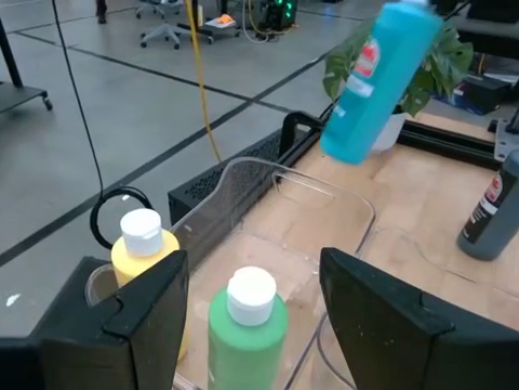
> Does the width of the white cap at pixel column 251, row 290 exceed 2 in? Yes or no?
No.
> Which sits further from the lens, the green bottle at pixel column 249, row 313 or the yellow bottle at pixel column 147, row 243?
yellow bottle
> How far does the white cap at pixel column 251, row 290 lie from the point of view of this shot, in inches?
7.6
